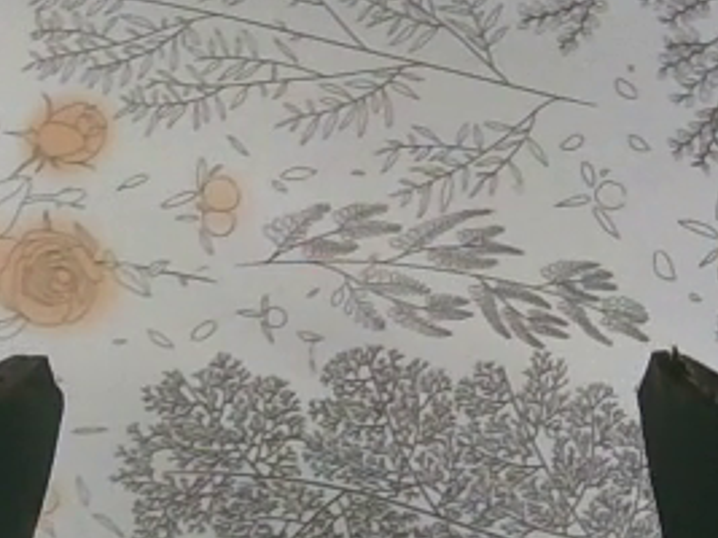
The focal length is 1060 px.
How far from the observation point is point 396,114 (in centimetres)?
28.8

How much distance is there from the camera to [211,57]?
0.288m

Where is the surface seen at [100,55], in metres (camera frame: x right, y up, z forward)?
(-0.071, 0.059, 0.288)

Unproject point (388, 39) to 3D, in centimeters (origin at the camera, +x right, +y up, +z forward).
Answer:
(0.8, 6.3, 28.7)

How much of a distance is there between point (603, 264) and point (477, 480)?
6.8cm

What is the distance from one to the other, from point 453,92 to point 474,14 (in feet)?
0.072

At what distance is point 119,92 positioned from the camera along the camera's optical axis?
28.8 cm

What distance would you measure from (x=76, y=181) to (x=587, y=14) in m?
0.147

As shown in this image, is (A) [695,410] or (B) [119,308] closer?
(A) [695,410]

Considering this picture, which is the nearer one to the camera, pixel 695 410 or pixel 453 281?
pixel 695 410

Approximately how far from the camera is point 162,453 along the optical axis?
0.957 ft

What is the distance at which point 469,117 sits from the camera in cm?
28.7

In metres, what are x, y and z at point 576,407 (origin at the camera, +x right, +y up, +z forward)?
(0.059, -0.038, 0.290)

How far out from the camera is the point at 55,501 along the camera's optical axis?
29.2cm

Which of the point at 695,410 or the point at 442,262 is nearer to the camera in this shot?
the point at 695,410

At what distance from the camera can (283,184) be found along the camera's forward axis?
28.9 centimetres

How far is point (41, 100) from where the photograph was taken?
28.8 centimetres

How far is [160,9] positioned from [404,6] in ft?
0.219

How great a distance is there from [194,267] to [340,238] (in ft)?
0.133

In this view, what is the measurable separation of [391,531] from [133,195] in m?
0.116

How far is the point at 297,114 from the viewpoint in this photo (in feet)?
0.945
